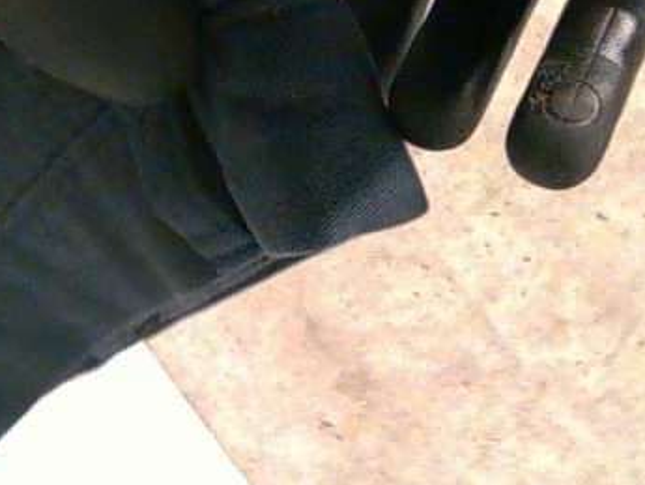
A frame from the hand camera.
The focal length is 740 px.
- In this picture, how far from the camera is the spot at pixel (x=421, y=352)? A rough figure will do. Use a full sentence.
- Looking through the camera, the spot at pixel (x=421, y=352) is about 73 cm away.
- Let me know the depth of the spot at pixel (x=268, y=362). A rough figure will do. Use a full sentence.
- Judging by eye, the spot at pixel (x=268, y=362) is 76 cm from the camera.
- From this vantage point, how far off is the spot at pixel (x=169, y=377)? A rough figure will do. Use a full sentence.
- The distance between the lens and the spot at pixel (x=169, y=377) is 79 cm.
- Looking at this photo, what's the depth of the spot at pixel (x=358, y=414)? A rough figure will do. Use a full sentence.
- The camera's distance to the spot at pixel (x=358, y=414) comes out to 76 cm.
